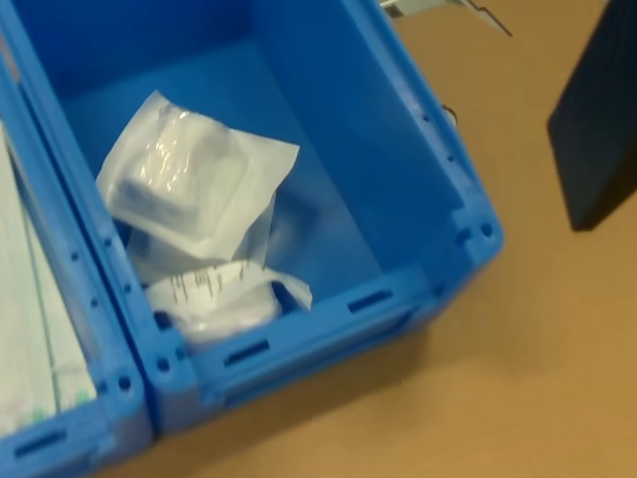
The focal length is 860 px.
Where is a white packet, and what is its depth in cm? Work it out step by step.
Location: (190, 180)
Opposite edges: (119, 138), (262, 210)
Size in pixels = √((262 − 119)² + (210 − 138)²) = 160 px
Physical size ≈ 7.9 cm
Distance from the camera = focal length × physical size / size in pixels = 860 × 7.9 / 160 = 42.5 cm
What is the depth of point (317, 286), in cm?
44.4
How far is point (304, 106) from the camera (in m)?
0.474
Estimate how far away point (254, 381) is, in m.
0.368
